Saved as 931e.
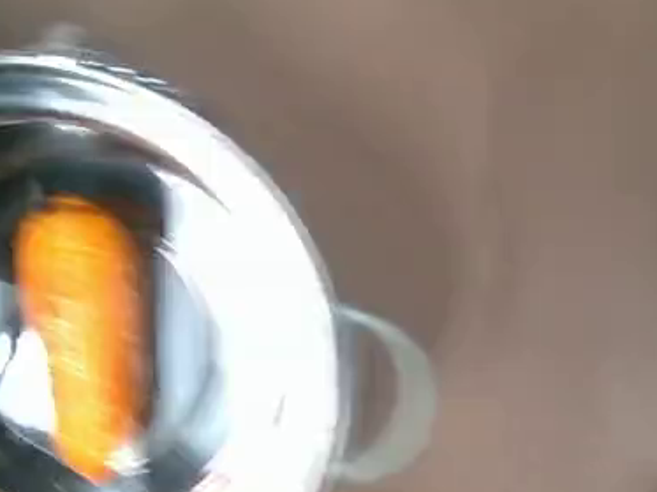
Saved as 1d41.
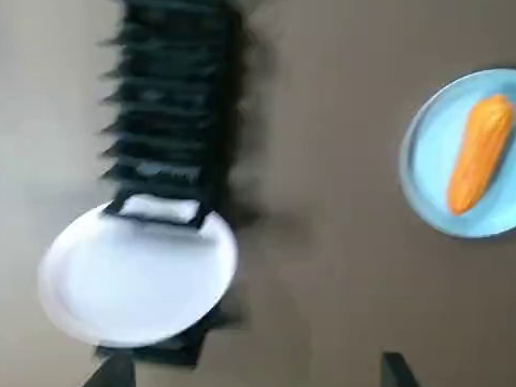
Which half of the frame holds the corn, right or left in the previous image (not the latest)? Left
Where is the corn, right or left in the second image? Right
